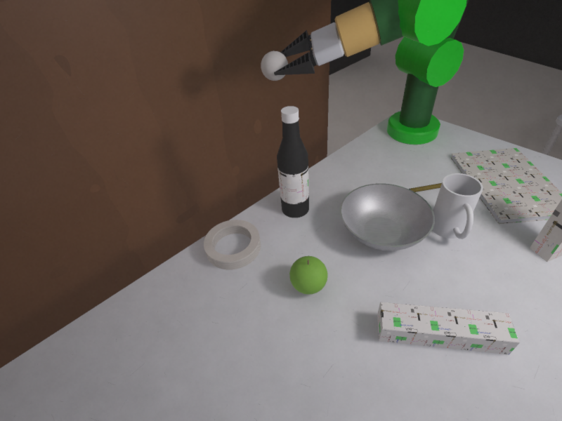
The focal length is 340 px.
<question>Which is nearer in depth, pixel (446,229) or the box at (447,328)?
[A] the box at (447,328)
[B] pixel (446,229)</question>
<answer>A</answer>
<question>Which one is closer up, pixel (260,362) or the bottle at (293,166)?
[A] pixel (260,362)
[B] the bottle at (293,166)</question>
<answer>A</answer>
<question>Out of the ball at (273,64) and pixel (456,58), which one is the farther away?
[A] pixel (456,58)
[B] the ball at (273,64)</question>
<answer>A</answer>
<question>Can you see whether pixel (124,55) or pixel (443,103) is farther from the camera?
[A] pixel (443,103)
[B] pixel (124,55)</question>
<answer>A</answer>
